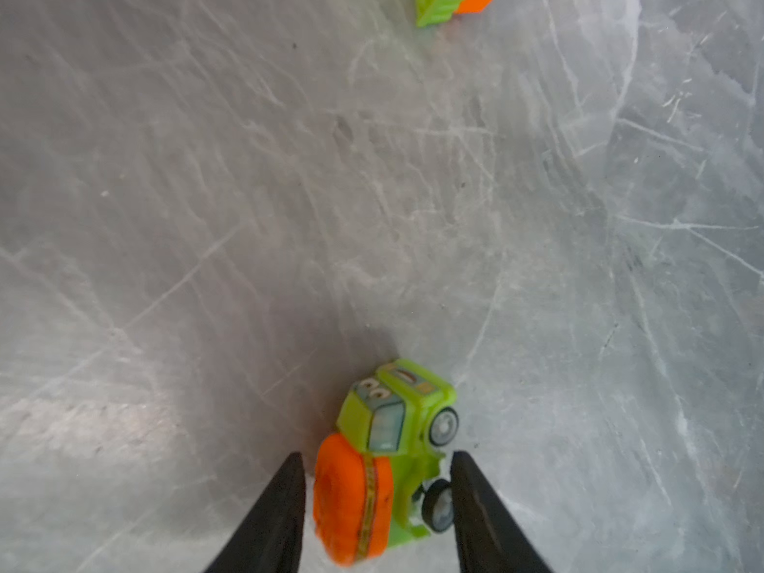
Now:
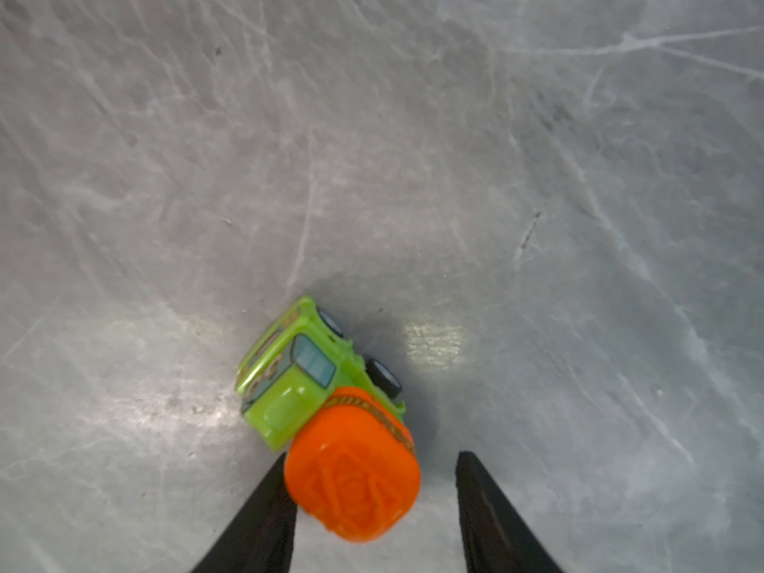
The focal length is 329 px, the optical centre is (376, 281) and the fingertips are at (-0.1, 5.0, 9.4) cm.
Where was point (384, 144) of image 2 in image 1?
[543, 265]
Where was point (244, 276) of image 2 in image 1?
[444, 347]
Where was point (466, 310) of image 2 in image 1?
[567, 386]
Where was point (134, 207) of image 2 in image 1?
[385, 285]
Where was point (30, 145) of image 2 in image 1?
[328, 229]
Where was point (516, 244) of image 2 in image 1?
[602, 343]
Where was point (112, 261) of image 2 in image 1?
[361, 325]
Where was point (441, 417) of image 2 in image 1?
[540, 463]
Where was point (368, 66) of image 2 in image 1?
[545, 212]
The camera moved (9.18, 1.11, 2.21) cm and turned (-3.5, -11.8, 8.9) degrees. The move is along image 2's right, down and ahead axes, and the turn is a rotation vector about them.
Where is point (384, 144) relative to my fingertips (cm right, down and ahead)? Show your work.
Same point in image 1: (543, 265)
Lens distortion: small
With the camera's turn undone = (543, 265) rotated by (3.5, 11.8, -8.9) degrees = (634, 206)
Parallax in x = 634 - 384 = 250 px
Pixels from centre = 634 - 376 = 258 px
Depth = (focal length × move right - pixels from centre × move ahead) / parallax = (329 × 9.18 - 258 × 2.21) / 250 = (3020.22 - 570.18) / 250 = 2450.04 / 250 = 9.8 cm
Right of the camera ≈ 0.2 cm
Down from the camera ≈ -3.8 cm
Offset = (right, down, depth) - fingertips = (0.2, -3.8, 9.8) - (-0.1, 5.0, 9.4) = (0.3, -8.8, 0.4) cm
Is that point where the fingertips would close? no
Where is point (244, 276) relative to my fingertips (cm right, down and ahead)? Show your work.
Same point in image 1: (444, 347)
Lens distortion: small
With the camera's turn undone = (444, 347) rotated by (3.5, 11.8, -8.9) degrees = (526, 313)
Parallax in x = 526 - 244 = 282 px
Pixels from centre = 526 - 376 = 150 px
Depth = (focal length × move right - pixels from centre × move ahead) / parallax = (329 × 9.18 - 150 × 2.21) / 282 = (3020.22 - 331.5) / 282 = 2688.72 / 282 = 9.5 cm
Right of the camera = (x - centre x) × depth / focal length = (244 - 376) × 9.5 / 329 = -3.8 cm
Down from the camera = (y - centre y) × depth / focal length = (276 - 281) × 9.5 / 329 = -0.1 cm
Offset = (right, down, depth) - fingertips = (-3.8, -0.1, 9.5) - (-0.1, 5.0, 9.4) = (-3.7, -5.1, 0.1) cm
Is that point where the fingertips would close? no
